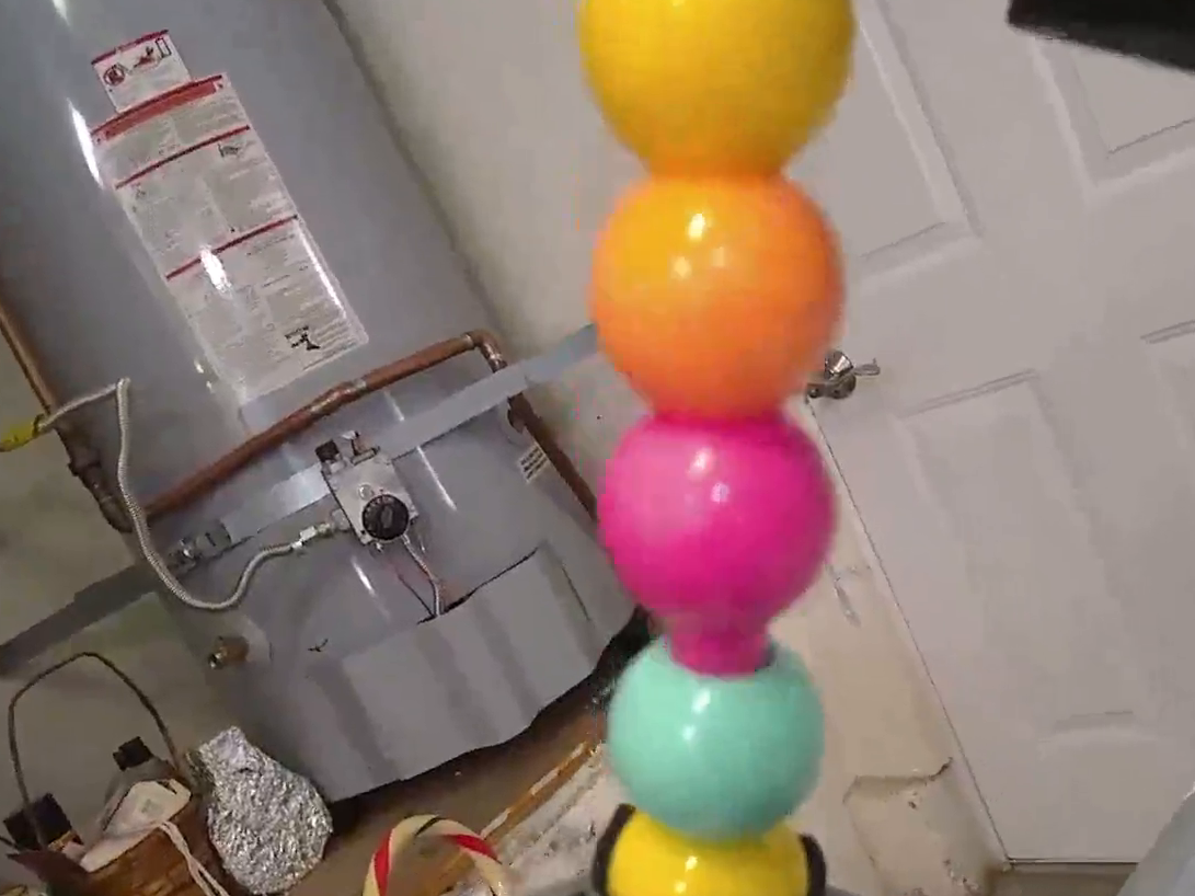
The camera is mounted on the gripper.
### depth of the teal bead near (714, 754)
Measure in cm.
10.1 cm

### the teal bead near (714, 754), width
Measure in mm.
21 mm

